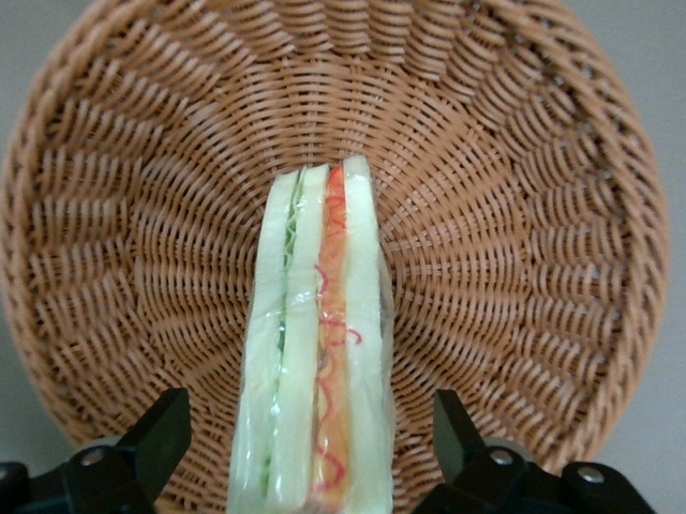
Would you say the basket @ (x=516, y=213) is left or right of the gripper?
Right.
depth from camera for the basket @ (x=516, y=213)
In centimeters, please.
About 21.1 cm.
To aim straight at the basket @ (x=516, y=213), how far up or down in the gripper's own frame should the gripper travel, in centimeters?
Up by 6.8 cm.
